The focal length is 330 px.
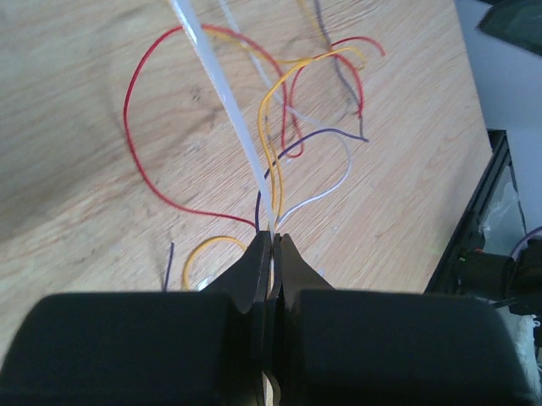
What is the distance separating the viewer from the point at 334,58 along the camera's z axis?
0.311 meters

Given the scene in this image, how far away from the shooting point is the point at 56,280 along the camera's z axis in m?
0.173

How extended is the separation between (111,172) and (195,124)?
0.208 feet

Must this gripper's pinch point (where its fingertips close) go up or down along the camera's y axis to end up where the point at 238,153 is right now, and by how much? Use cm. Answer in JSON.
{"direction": "up", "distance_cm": 5.5}

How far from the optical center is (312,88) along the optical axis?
0.293 metres

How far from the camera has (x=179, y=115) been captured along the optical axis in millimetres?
215

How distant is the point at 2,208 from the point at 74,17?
10.7 centimetres

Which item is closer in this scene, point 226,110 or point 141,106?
point 141,106

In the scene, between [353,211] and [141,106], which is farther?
[353,211]

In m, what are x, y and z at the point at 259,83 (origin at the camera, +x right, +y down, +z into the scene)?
(-0.009, -0.093, 0.256)

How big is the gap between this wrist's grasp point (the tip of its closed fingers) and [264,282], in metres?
0.063

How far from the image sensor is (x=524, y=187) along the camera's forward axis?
2.235 feet

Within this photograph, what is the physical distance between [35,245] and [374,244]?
0.988 feet

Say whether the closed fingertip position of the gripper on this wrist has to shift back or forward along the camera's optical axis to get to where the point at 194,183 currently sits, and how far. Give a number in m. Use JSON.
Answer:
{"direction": "forward", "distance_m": 0.073}

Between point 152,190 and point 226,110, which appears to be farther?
point 226,110

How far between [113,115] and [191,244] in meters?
0.093

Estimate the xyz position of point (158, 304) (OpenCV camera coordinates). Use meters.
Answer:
(-0.012, 0.010, 0.034)

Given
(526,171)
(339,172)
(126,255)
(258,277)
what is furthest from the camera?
(526,171)

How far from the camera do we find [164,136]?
20.9 centimetres

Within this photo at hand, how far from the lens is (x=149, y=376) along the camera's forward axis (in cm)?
2.9

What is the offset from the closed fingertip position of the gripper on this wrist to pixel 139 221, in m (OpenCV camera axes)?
(-0.074, -0.007, 0.050)

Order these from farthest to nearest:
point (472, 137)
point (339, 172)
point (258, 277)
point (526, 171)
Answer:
point (526, 171) → point (472, 137) → point (339, 172) → point (258, 277)

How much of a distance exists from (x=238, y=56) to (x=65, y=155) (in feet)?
0.450

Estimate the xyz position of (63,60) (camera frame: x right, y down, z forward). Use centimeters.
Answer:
(-11.0, -7.6, 17.3)

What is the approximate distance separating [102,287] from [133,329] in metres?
0.180

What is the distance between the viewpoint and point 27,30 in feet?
0.536

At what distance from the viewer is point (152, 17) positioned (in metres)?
0.203
